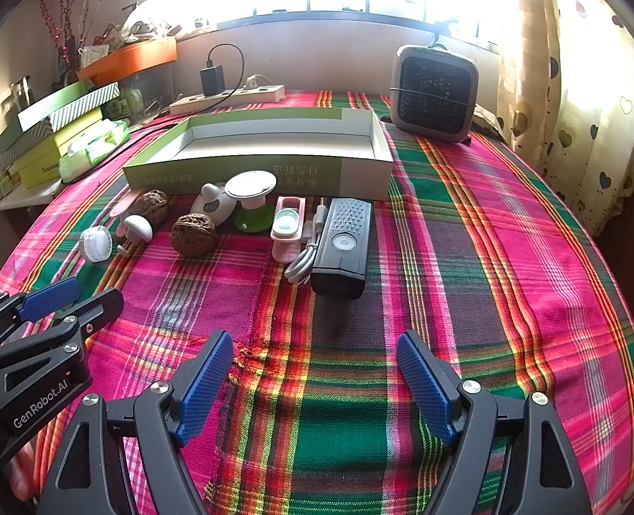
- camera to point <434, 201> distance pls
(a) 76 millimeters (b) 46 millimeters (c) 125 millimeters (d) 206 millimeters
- (d)
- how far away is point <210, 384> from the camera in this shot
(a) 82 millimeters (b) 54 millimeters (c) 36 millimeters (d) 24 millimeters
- (a)
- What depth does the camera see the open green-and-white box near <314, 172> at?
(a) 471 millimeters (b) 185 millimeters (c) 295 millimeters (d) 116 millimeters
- (b)
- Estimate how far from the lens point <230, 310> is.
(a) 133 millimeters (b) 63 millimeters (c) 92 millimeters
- (a)
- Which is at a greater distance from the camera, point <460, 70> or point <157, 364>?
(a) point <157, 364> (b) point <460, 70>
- (b)
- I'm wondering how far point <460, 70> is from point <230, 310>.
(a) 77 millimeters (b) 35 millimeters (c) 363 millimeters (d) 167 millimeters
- (c)
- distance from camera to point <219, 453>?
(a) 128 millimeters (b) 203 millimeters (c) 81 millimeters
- (c)
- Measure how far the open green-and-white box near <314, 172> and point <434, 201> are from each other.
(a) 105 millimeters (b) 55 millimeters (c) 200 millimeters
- (a)
